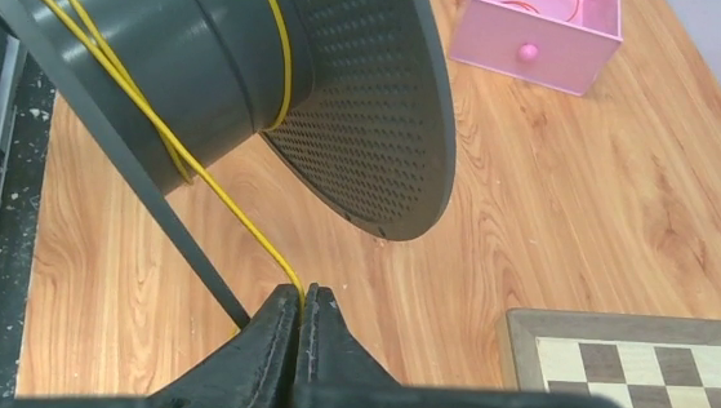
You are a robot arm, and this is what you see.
Compute the depth of pixel 141,72 in camera coordinates. (in centimeters) Number only.
13.9

Pixel 75,217: more than 80 cm from the lens or not? True or false?
False.

am i right that pixel 533,44 is further from camera than pixel 375,318
True or false?
True.

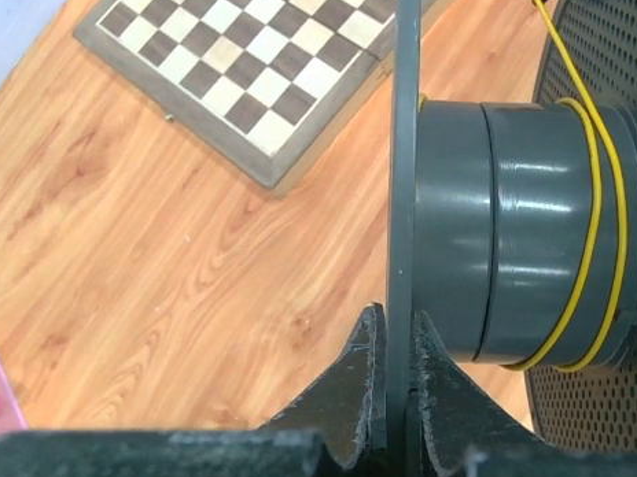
Compute the depth of pixel 433,161 in camera coordinates. (in centimeters) Number only.
14.5

Pixel 175,254: more than 20 cm from the lens or not? True or false?
True.

am i right that the dark grey spool at 523,230 is further from camera than pixel 0,98
True or false?
False.

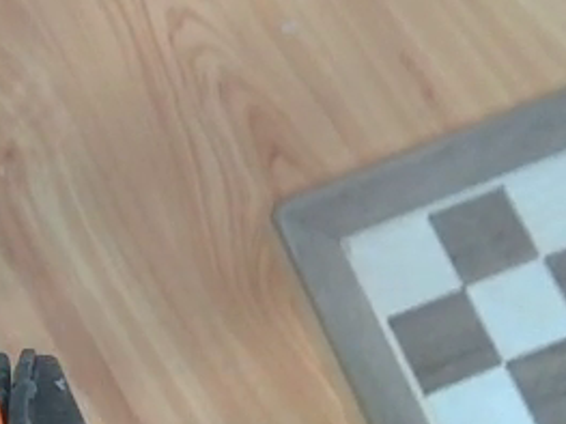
Compute the depth of pixel 384,397 in camera coordinates. (in centimeters) Number only.
34.3

Pixel 274,24: more than 80 cm from the lens or not? True or false?
False.

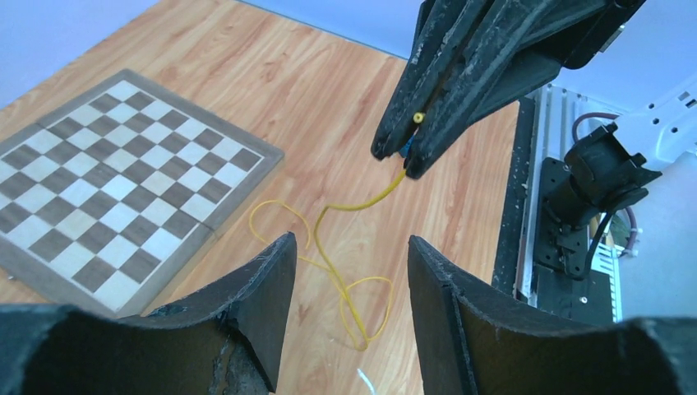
Compute the depth of pixel 428,356 in camera coordinates. (in centimeters) Number only.
10.4

Pixel 200,262: more than 90 cm from the lens or not? True or false?
False.

